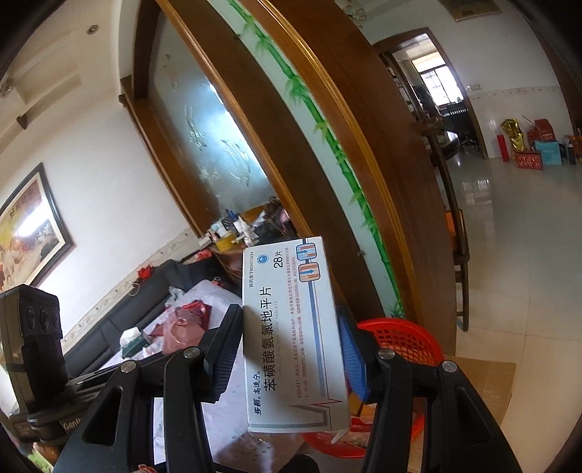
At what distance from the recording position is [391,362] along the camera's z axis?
2.79 inches

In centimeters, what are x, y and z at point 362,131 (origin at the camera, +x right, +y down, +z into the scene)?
(11.7, -18.6, 29.3)

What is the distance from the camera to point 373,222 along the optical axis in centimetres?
57.5

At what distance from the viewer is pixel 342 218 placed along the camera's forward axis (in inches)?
24.91

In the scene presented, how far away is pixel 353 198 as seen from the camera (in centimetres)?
57.4

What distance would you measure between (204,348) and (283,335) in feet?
0.139

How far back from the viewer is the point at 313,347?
10.4 cm

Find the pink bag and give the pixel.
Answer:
(182, 328)

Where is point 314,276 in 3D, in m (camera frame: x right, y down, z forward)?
(0.015, 0.014, 0.126)

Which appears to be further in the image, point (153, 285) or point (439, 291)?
point (153, 285)

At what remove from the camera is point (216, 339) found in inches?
3.68

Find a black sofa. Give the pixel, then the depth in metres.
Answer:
(120, 320), 1.471 metres

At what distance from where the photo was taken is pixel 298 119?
522 millimetres

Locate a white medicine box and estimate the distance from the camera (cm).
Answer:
[291, 328], 11.2 cm

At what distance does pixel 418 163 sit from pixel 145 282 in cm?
205.0

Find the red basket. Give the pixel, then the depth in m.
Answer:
[404,338], 0.288 m

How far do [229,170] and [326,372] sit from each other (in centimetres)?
102.3

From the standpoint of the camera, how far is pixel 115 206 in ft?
5.350

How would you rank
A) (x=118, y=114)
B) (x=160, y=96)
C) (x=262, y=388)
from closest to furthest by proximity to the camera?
(x=262, y=388), (x=160, y=96), (x=118, y=114)

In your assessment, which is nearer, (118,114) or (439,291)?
(439,291)

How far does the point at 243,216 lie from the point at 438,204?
91.5 centimetres
